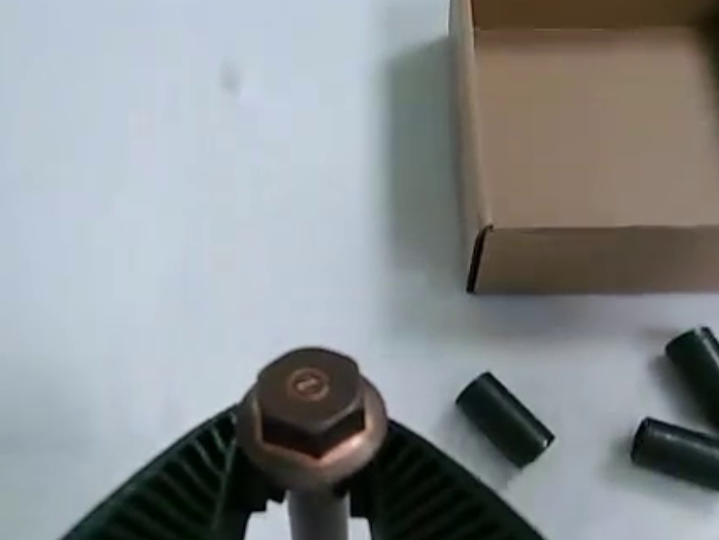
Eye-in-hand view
### What is the depth value of pixel (120, 154)?
about 35.7 centimetres

### Locate a cardboard box and estimate the distance from the camera (cm).
(650, 258), 28.2 centimetres

### camera to pixel (366, 427) distance pls
about 11.3 centimetres

